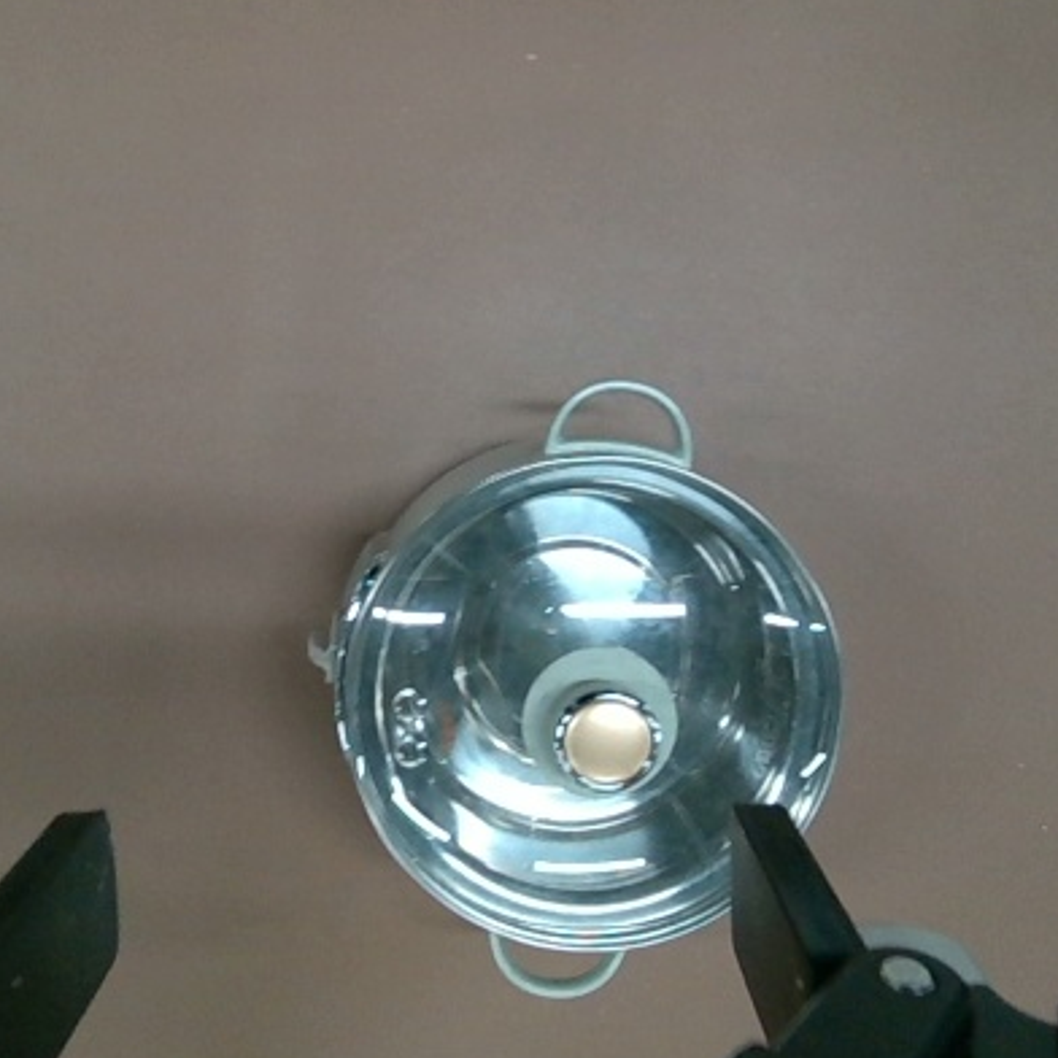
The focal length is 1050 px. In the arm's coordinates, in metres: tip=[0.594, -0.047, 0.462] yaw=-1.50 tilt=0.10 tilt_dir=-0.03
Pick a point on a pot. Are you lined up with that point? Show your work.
Pot: pixel (578, 657)
Going straight down, the gripper lands at: (458, 546)
Error right in the picture ≈ 0.055 m
Error up in the picture ≈ -0.044 m
Picture right, in the arm's axes = (cos(yaw), sin(yaw)) = (cos(-1.50), sin(-1.50)) = (0.071, -0.997)
Picture up, in the arm's axes = (-sin(yaw), cos(yaw)) = (0.997, 0.071)
Move = error right * picture right + error up * picture up = 0.055 * (0.071, -0.997) + (-0.044) * (0.997, 0.071) = (-0.040, -0.058) m
Target = tip + move = (0.594, -0.047) + (-0.040, -0.058) = (0.554, -0.105) m
Distance to move = sqrt((-0.040)^2 + (-0.058)^2) = 0.070 m
Lined up (within 0.02 m)? 0.070 >= 0.02, so no
